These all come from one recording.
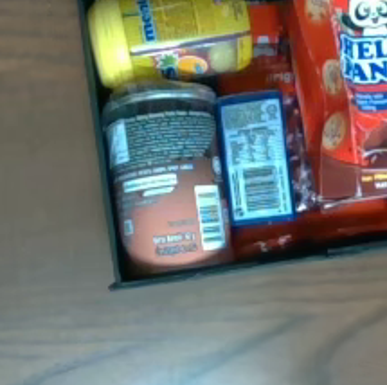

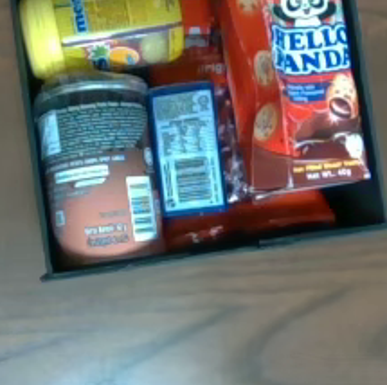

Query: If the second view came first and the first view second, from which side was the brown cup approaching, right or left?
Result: left
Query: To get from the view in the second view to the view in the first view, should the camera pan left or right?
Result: left
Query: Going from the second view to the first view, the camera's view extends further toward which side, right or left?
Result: left
